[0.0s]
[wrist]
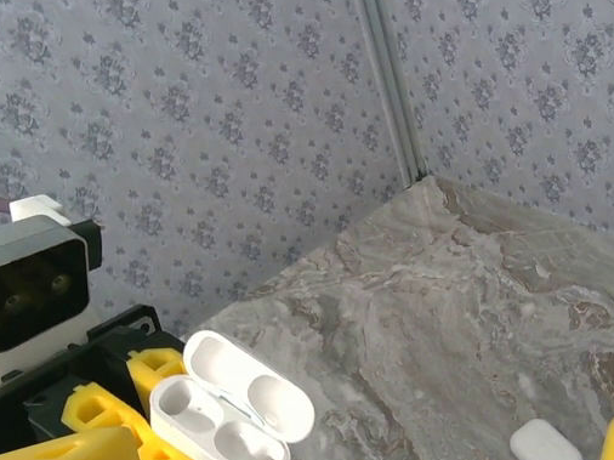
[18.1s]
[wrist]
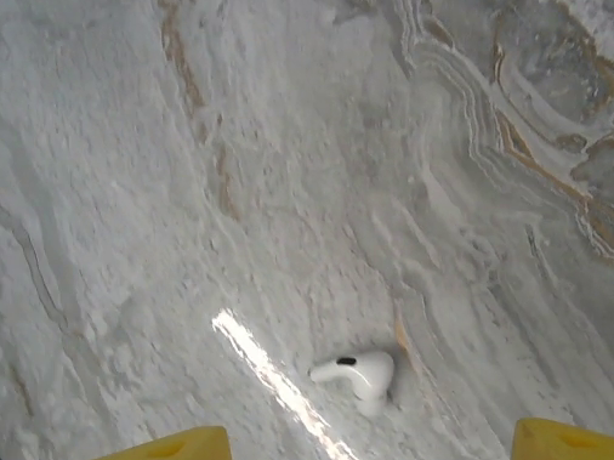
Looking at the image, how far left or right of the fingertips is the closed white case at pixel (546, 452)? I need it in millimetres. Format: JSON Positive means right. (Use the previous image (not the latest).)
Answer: {"right_mm": 156}
